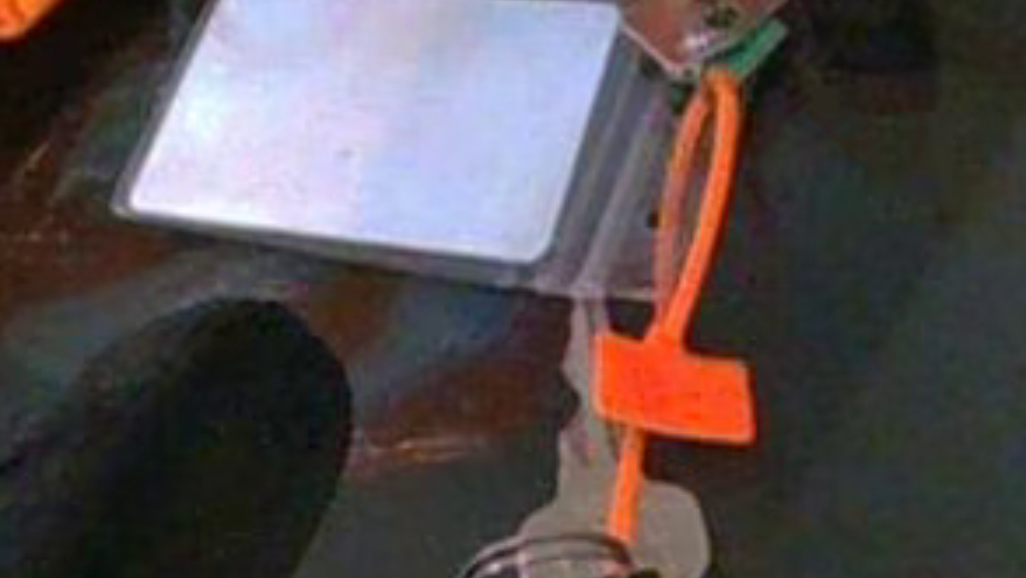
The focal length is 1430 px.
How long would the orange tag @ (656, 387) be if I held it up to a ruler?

2.3 centimetres.

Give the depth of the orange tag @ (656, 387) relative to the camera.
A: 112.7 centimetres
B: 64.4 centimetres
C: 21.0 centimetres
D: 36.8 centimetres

C: 21.0 centimetres

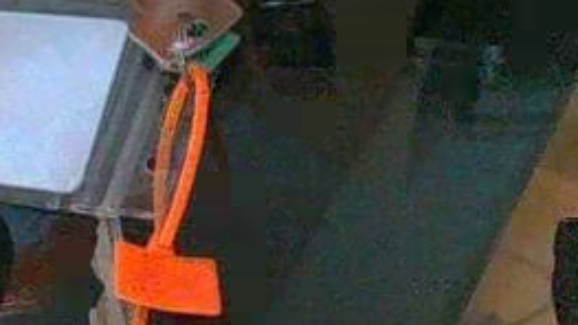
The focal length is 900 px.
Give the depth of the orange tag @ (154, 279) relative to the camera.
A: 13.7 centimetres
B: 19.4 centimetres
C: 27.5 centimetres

B: 19.4 centimetres

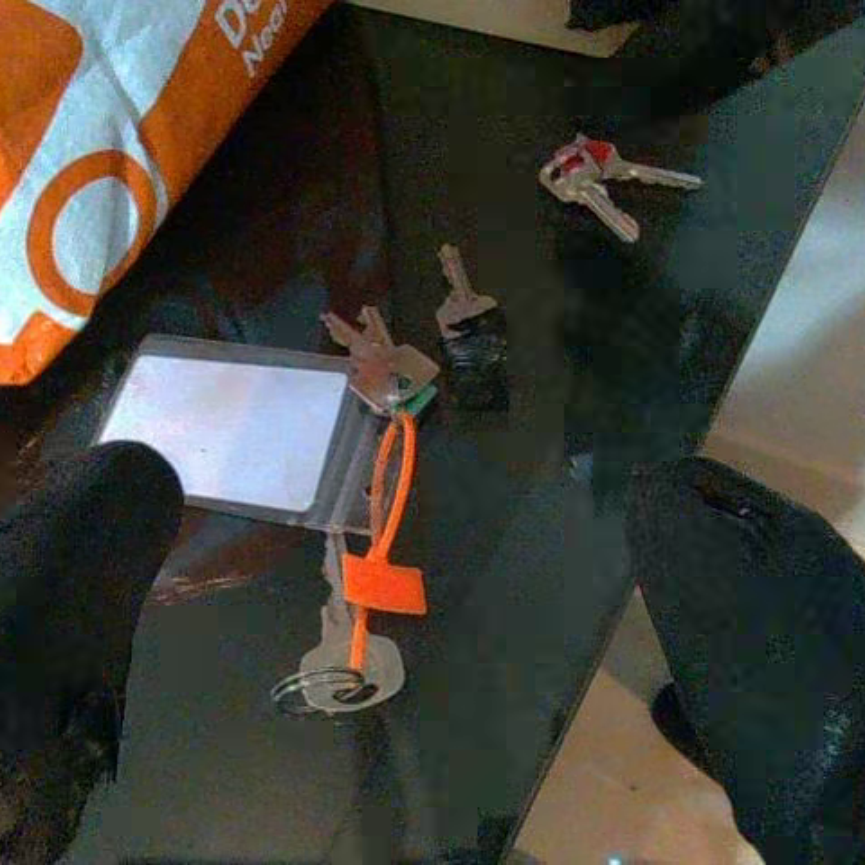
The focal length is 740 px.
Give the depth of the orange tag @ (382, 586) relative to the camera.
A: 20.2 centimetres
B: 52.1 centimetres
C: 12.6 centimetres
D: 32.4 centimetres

A: 20.2 centimetres

